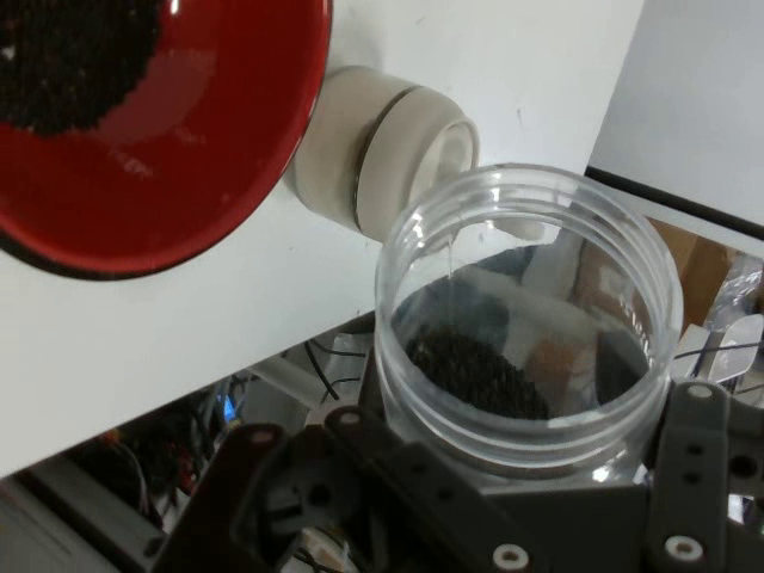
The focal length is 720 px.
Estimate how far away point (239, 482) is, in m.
0.121
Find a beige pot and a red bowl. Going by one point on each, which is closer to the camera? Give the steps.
Beige pot: pixel (383, 151), depth ~ 33.8 cm
Red bowl: pixel (179, 155), depth ~ 27.8 cm
Depths: 27.8 < 33.8
Closer: red bowl
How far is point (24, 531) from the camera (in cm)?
61.2
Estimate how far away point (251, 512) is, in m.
0.116
